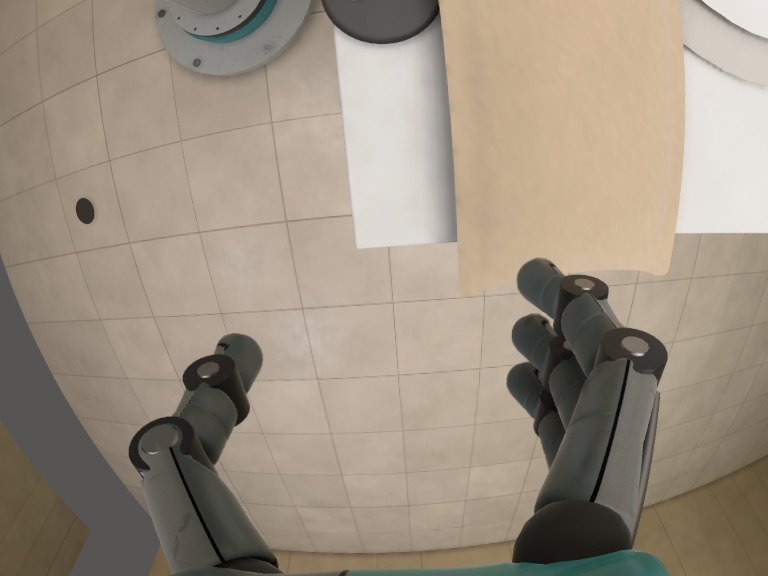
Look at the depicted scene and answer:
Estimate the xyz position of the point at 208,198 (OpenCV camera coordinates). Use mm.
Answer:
(-542, -276, 1090)

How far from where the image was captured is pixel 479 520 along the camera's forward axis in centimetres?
187.1

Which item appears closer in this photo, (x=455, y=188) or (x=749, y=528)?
(x=455, y=188)

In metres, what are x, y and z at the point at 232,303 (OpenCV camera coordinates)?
(-0.517, 0.053, 1.252)

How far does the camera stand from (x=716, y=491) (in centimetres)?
186.3

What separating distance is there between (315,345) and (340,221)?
1.496ft

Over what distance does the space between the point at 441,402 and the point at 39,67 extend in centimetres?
201.5

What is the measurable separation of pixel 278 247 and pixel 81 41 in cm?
103.4

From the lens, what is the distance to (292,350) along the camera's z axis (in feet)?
4.380

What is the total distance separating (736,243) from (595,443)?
181.1 cm

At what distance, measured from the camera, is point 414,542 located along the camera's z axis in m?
1.980

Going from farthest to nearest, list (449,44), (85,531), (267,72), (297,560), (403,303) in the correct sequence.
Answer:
(85,531)
(297,560)
(403,303)
(267,72)
(449,44)

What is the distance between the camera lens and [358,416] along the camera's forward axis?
1477 millimetres

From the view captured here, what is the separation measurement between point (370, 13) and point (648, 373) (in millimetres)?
211

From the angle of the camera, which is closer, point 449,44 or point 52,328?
point 449,44

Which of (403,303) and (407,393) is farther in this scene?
(407,393)

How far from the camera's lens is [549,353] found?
0.327 feet

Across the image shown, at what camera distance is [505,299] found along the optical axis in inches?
48.94

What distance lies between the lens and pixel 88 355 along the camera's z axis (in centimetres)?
137.9

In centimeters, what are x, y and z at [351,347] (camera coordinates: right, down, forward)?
(-11.3, 20.6, 132.7)

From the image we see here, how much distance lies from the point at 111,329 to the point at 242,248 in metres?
0.748

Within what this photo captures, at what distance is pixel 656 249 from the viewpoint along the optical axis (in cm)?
21.8

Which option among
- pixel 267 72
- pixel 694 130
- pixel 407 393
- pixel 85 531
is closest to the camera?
pixel 694 130
